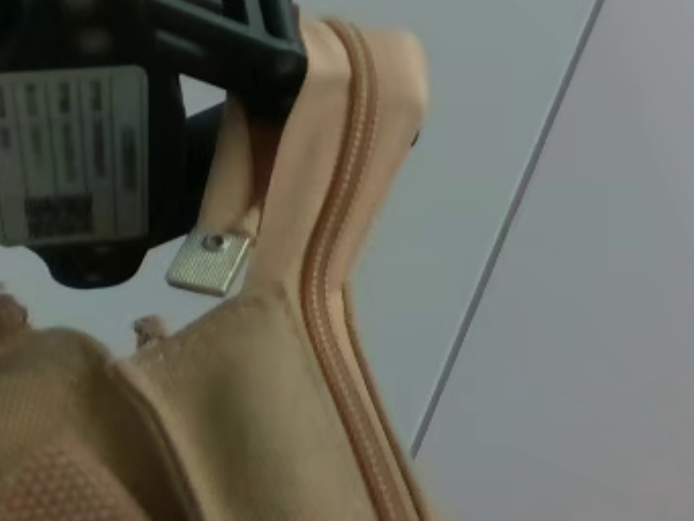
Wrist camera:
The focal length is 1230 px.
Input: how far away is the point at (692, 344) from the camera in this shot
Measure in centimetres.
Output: 53.2
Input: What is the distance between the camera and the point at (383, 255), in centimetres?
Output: 59.8
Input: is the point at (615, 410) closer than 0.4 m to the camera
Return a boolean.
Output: false
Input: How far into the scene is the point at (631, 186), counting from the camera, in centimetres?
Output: 56.1
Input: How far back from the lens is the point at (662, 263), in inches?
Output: 21.5
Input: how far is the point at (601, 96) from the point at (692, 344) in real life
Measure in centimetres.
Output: 12.3
